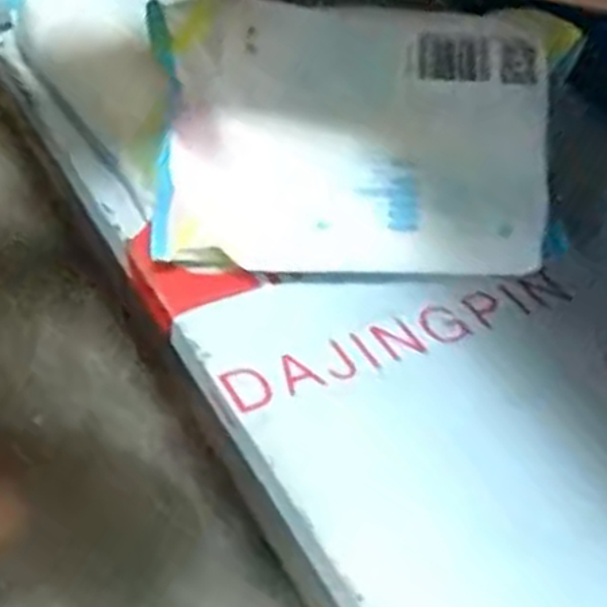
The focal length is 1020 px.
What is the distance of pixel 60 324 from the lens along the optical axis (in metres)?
0.777

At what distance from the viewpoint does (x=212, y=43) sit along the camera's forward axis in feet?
1.294

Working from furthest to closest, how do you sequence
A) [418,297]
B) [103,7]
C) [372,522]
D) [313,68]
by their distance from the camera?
[103,7]
[418,297]
[313,68]
[372,522]

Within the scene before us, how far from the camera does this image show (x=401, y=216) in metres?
0.412

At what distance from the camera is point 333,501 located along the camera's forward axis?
1.188ft

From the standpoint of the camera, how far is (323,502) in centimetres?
36.2

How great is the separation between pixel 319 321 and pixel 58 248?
0.474 m

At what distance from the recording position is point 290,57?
39.7 centimetres

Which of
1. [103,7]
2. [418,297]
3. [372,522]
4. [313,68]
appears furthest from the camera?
[103,7]

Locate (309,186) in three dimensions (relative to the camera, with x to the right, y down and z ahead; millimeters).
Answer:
(2, -46, 404)

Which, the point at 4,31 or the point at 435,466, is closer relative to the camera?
the point at 435,466

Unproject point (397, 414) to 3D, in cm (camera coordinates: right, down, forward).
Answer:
(3.5, 4.1, 39.5)

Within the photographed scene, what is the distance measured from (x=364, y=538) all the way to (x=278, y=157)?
14.8cm

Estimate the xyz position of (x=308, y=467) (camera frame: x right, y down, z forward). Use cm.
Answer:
(0.1, 5.8, 37.0)

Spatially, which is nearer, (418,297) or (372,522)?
(372,522)

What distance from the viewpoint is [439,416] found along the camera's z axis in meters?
0.398

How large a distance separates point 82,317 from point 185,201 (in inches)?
15.37

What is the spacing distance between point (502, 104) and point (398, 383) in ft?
0.395

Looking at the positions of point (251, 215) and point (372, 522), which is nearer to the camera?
point (372, 522)

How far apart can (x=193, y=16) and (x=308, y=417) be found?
16.1 cm

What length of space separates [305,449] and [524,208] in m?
0.140

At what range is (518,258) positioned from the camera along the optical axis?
0.433m

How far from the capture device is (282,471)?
1.207ft
